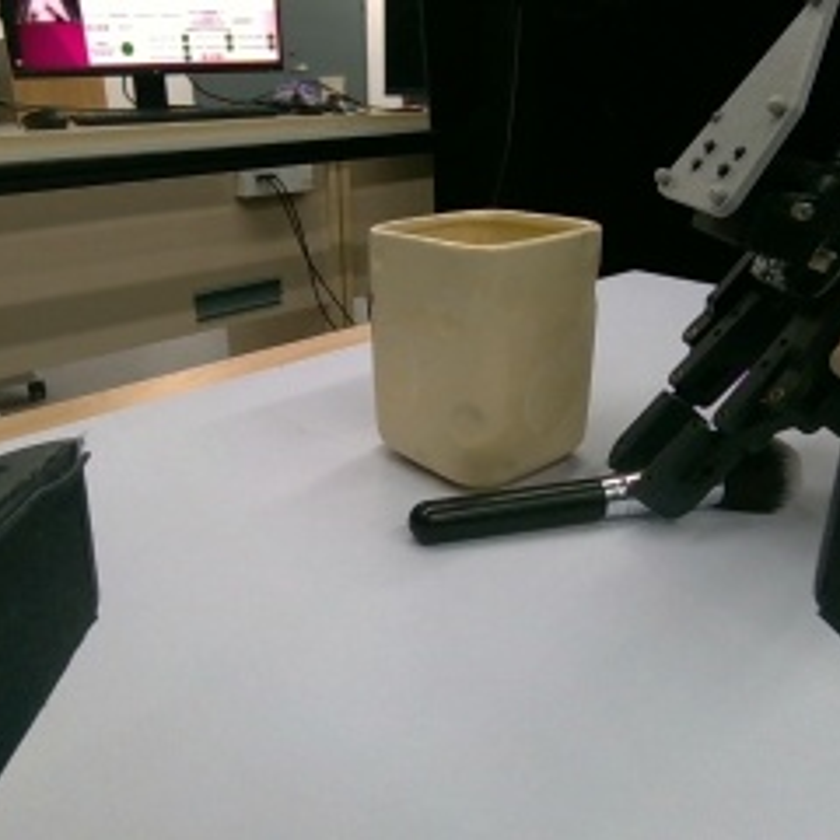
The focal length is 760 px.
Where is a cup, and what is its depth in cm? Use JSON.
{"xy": [484, 344], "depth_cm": 30.3}
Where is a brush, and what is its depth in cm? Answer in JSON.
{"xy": [523, 512], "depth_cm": 30.2}
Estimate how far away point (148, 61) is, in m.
1.699
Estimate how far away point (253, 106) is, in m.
1.745
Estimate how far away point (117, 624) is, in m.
0.260
